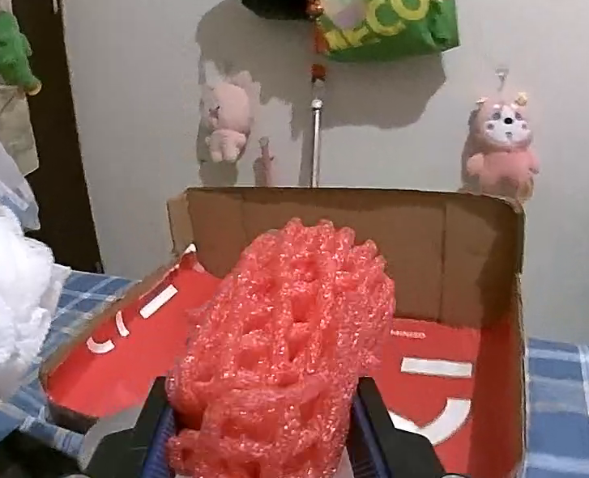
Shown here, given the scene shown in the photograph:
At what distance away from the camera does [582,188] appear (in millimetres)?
1140

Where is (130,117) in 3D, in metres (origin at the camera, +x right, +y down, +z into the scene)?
(-0.550, -0.418, 1.602)

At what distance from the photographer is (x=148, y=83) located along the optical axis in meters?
1.530

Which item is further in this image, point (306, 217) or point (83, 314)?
point (83, 314)

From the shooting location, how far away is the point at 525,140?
3.580ft

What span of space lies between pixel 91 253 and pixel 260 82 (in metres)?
0.959

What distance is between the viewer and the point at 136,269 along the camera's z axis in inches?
71.75

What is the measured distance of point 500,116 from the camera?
109.8cm

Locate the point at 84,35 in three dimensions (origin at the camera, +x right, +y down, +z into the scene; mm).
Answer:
(-728, -733, 1556)

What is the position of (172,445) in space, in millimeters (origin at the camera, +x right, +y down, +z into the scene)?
(-25, 42, 94)

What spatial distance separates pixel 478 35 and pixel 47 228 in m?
1.479

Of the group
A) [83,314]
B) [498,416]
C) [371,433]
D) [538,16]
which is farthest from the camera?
[538,16]

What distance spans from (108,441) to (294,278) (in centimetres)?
5.6

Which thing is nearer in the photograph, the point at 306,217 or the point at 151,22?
the point at 306,217

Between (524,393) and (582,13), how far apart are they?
1.124 metres

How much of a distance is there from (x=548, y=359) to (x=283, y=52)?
1.134 m

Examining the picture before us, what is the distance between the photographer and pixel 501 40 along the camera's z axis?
110.2 centimetres

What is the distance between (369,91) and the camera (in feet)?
4.201

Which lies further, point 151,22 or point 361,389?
point 151,22

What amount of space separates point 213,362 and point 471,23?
1253mm

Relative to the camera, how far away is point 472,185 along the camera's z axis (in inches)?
49.45

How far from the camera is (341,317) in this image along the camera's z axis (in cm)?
11.1

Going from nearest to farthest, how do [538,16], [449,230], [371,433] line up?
[371,433] < [449,230] < [538,16]
